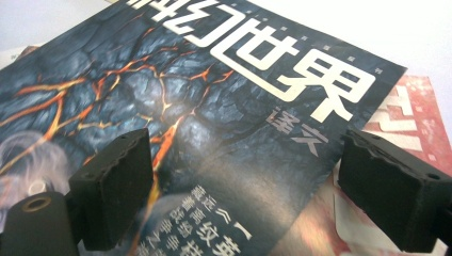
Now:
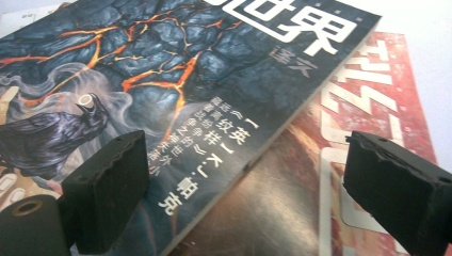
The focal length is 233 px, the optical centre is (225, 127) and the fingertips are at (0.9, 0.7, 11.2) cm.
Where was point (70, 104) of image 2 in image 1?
[18, 194]
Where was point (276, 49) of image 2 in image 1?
[276, 112]
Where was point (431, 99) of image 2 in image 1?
out of view
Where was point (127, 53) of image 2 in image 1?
[93, 119]
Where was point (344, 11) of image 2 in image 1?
[360, 59]
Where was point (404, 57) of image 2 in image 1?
[432, 109]
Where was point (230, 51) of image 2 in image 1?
[218, 116]
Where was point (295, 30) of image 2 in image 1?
[299, 84]
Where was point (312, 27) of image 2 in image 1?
[320, 79]
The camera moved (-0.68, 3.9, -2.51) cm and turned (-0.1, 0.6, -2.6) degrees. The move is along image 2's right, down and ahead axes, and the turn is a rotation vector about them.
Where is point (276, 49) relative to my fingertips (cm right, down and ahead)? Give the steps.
Match in image 1: (276, 112)
Lens distortion: small
Corrected for the turn = (276, 112) rotated by (0.1, -0.6, 2.6) degrees = (274, 114)
Disparity in y = 114 - 49 = 65 px
Pixels from centre = 114 - 127 = -13 px
Depth = (focal length · move down - pixels from centre · move ahead) / disparity = (233 · 3.9 - (-13) · (-2.51)) / 65 = (908.7 - 32.63) / 65 = 876.07 / 65 = 13.5 cm
Right of the camera = (x - centre x) · depth / focal length = (276 - 225) · 13.5 / 233 = 3.0 cm
Down from the camera = (y - centre y) · depth / focal length = (49 - 127) · 13.5 / 233 = -4.5 cm
Offset = (right, down, depth) - fingertips = (3.0, -4.5, 13.5) - (0.9, 0.7, 11.2) = (2.1, -5.2, 2.3) cm
Between the fingers? no
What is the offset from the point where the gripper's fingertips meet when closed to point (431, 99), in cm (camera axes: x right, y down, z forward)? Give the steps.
Match in image 1: out of view, so can't triangulate
Depth by eye ≈ 15.2 cm
Right of the camera ≈ 13.6 cm
Down from the camera ≈ -1.8 cm
Offset = (right, down, depth) - fingertips = (13.6, -1.8, 15.2) - (0.9, 0.7, 11.2) = (12.7, -2.5, 4.0) cm
Between the fingers? no
